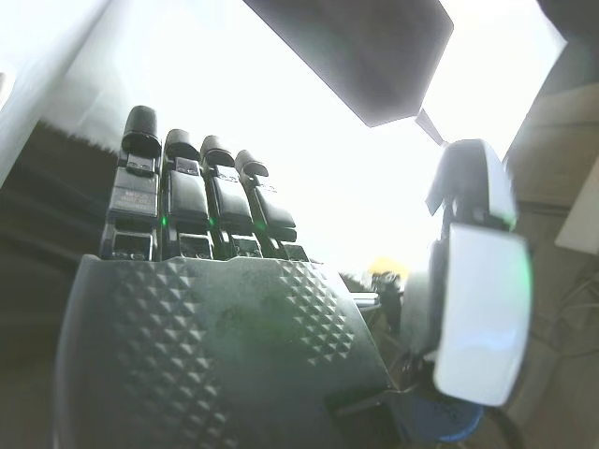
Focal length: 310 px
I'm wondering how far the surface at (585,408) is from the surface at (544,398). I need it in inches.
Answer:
~6.9 inches
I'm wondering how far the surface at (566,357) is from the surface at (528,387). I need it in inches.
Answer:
~8.5 inches
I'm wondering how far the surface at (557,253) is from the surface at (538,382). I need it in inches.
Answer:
~23.1 inches
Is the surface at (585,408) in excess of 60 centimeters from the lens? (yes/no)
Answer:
yes
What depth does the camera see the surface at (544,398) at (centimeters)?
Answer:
~135.0 centimeters
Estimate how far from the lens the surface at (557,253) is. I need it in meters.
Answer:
~1.405 meters
